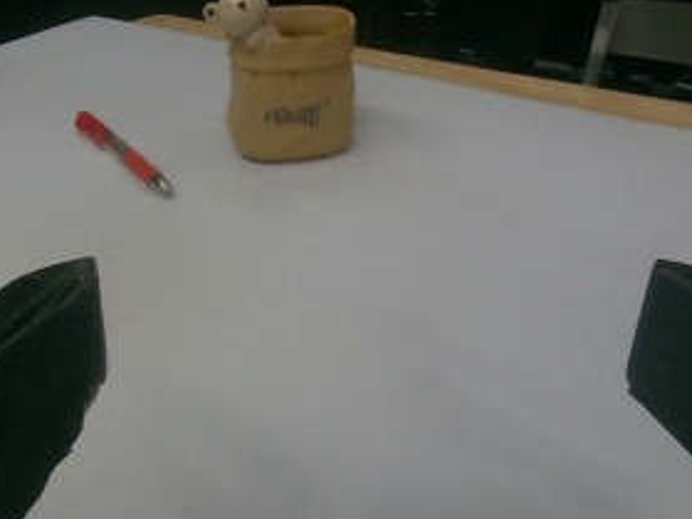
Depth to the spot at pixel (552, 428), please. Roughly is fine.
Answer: 7 inches.
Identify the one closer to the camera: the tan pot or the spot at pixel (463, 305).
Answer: The spot at pixel (463, 305).
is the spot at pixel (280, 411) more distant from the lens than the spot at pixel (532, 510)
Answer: Yes.
